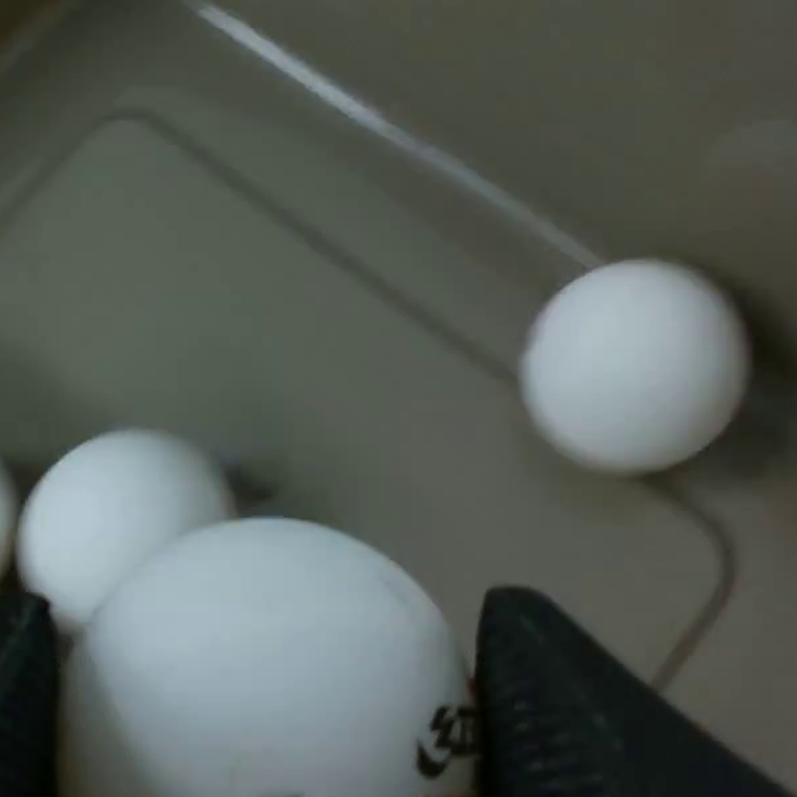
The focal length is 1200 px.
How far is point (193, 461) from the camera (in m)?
0.22
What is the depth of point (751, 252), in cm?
22.7
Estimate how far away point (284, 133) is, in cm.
28.2
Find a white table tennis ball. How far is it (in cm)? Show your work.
Location: (632, 371)
Edges: (532, 418), (738, 315)
Size in the image = √((738 − 532)² + (418 − 315)²) = 230 px
Real size ≈ 4.0 cm
Depth = focal length × real size / size in the image = 1200 × 4.0 / 230 = 20.9 cm
